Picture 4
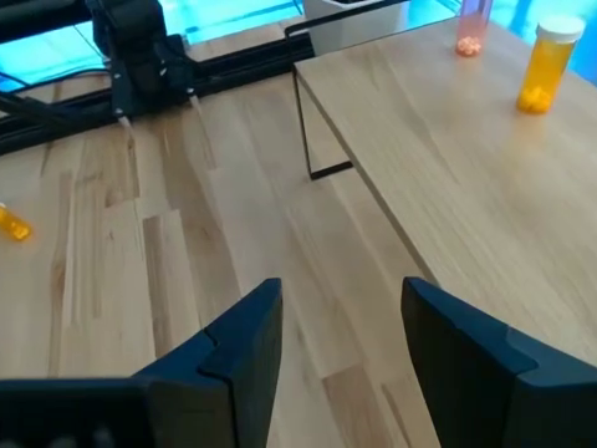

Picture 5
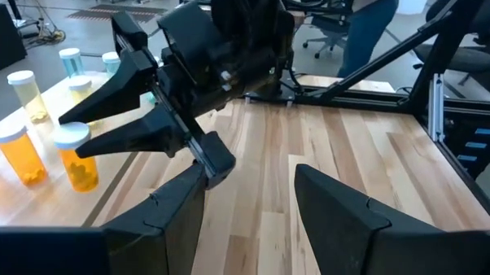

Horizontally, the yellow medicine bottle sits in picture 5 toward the left.
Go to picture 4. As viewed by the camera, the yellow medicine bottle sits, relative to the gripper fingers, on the right.
